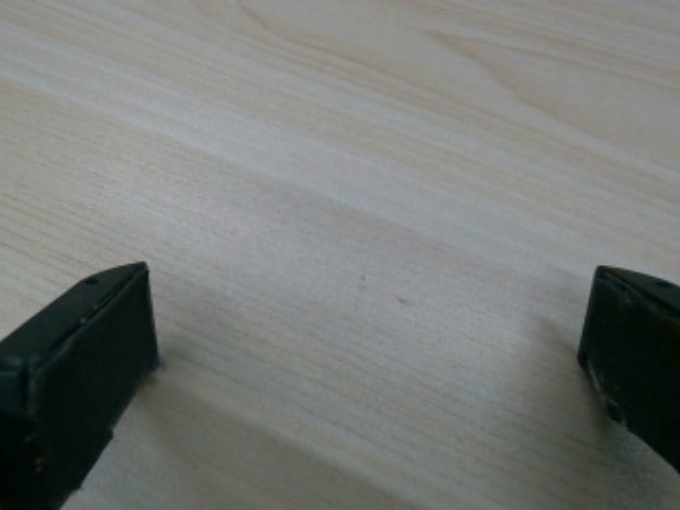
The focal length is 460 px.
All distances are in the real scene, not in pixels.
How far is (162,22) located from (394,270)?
0.372 ft

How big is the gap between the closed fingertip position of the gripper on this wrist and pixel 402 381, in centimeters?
2.6

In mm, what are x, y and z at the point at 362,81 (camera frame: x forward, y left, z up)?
(138, -7, 52)

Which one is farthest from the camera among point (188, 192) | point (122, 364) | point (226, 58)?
point (226, 58)

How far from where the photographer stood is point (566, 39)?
148 millimetres

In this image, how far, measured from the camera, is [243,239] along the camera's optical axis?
0.113 m

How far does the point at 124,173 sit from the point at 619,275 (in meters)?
0.116

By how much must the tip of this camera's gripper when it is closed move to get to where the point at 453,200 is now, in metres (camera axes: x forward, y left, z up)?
(0.007, -0.024, 0.020)

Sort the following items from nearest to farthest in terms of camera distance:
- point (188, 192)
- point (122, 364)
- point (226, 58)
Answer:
1. point (122, 364)
2. point (188, 192)
3. point (226, 58)

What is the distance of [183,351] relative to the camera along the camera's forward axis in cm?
10.1

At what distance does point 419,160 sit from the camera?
12.5 centimetres

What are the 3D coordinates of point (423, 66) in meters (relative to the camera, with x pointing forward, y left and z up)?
(0.141, -0.025, 0.057)

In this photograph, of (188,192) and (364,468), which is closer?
(364,468)

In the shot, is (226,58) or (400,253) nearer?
(400,253)

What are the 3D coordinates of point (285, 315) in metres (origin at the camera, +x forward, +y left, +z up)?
(0.105, 0.012, -0.014)

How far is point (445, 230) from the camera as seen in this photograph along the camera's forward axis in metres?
0.116

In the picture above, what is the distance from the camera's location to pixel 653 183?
0.406 ft

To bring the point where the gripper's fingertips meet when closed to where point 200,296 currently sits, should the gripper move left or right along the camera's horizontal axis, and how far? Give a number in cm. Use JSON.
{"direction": "left", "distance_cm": 3.7}

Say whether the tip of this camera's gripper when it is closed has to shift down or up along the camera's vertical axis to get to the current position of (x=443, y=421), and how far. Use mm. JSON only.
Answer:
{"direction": "down", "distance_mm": 28}

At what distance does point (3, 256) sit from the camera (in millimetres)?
110

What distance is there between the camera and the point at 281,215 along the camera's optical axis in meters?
0.117

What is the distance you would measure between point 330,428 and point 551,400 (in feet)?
0.154

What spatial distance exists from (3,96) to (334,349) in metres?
0.124

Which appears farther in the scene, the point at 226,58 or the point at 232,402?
the point at 226,58

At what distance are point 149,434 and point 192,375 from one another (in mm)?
14

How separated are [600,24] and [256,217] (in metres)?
0.129

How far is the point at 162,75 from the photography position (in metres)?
0.138
